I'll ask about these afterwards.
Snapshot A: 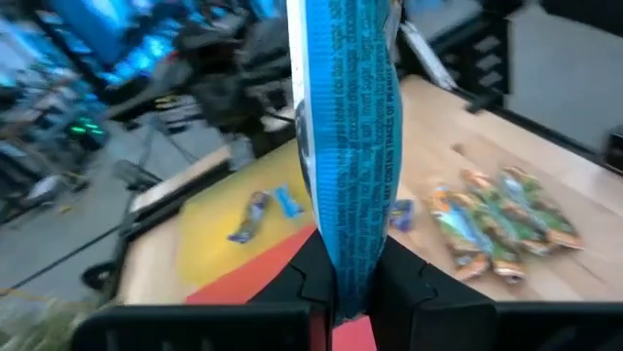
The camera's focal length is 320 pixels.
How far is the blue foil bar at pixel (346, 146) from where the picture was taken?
The blue foil bar at pixel (346, 146) lies at roughly 6.4 centimetres from the camera.
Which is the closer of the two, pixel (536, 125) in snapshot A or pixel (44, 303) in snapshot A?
Out of pixel (536, 125) in snapshot A and pixel (44, 303) in snapshot A, closest to the camera is pixel (44, 303) in snapshot A.
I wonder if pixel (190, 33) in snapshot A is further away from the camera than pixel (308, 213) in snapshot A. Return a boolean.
False
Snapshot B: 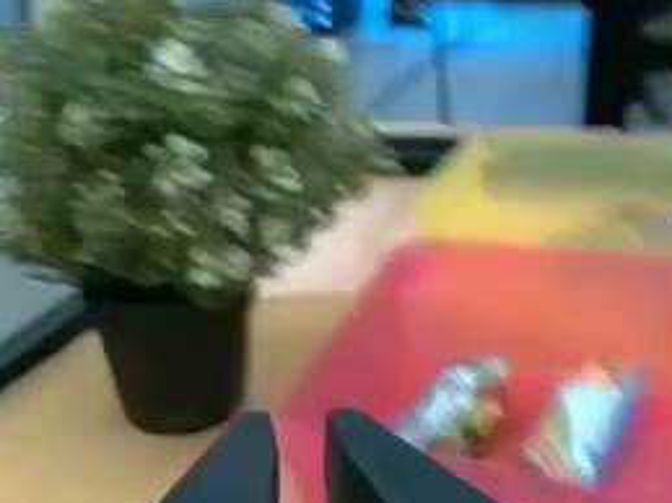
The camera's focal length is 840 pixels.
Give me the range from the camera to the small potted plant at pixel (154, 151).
The distance from the camera to the small potted plant at pixel (154, 151) is 31.9 centimetres.
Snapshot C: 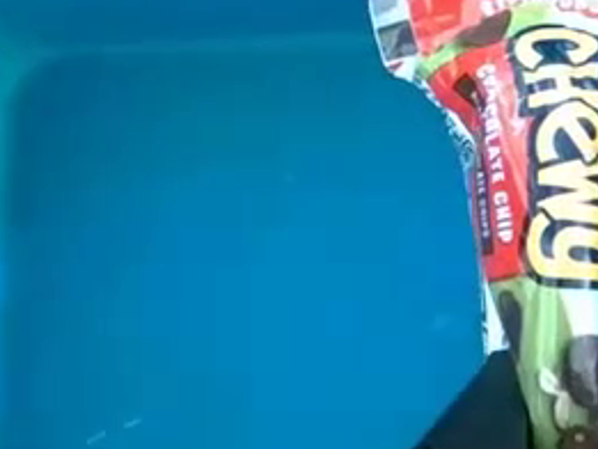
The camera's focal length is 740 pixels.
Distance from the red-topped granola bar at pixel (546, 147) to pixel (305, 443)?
From pixel (305, 443) to the red-topped granola bar at pixel (546, 147) it is 12.3 centimetres.
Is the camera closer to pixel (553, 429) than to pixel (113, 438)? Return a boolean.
True
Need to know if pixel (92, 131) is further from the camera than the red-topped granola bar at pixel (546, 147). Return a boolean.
True
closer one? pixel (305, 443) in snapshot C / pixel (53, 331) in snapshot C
Of pixel (53, 331) in snapshot C and pixel (305, 443) in snapshot C, the one nearer the lens is pixel (305, 443) in snapshot C.
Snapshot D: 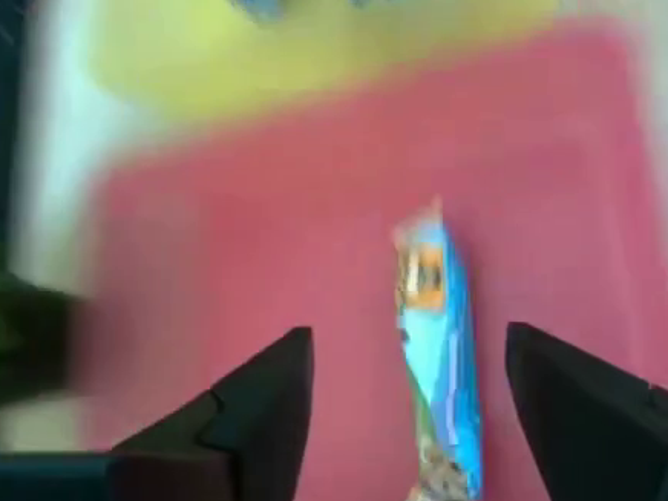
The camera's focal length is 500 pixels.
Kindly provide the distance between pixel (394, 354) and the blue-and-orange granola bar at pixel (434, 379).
The Euclidean distance from pixel (394, 354) to the blue-and-orange granola bar at pixel (434, 379) measures 4.5 centimetres.
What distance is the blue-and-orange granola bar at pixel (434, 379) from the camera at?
The photo places the blue-and-orange granola bar at pixel (434, 379) at a depth of 18.9 centimetres.
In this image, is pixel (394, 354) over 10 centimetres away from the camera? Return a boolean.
True
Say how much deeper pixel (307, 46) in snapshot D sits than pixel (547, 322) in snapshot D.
Pixel (307, 46) in snapshot D is more remote from the camera than pixel (547, 322) in snapshot D by 8.3 centimetres.
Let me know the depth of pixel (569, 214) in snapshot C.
From where the picture was taken, pixel (569, 214) in snapshot C is about 8.4 centimetres away.
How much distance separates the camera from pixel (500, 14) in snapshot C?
Relative to the camera, pixel (500, 14) in snapshot C sits at a depth of 9.4 centimetres.
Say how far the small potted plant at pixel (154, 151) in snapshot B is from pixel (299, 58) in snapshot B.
The distance from the small potted plant at pixel (154, 151) in snapshot B to pixel (299, 58) in snapshot B is 8.0 centimetres.
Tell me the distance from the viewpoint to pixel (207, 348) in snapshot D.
The depth of pixel (207, 348) in snapshot D is 28.9 centimetres.
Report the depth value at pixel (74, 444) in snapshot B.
The camera sees pixel (74, 444) in snapshot B at a depth of 40.4 centimetres.
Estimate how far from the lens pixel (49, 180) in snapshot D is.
From where the picture was taken, pixel (49, 180) in snapshot D is about 39.7 centimetres away.
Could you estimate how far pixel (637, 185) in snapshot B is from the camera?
The range from the camera to pixel (637, 185) in snapshot B is 63.6 centimetres.
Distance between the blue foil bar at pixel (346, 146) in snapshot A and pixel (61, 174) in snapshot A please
The straight-line distance between the blue foil bar at pixel (346, 146) in snapshot A and pixel (61, 174) in snapshot A is 461.0 centimetres.
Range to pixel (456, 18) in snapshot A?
The range from the camera to pixel (456, 18) in snapshot A is 75.4 centimetres.
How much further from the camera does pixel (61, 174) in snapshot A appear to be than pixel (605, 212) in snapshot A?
Taking pixel (605, 212) in snapshot A as the reference, pixel (61, 174) in snapshot A is farther away by 328.7 centimetres.
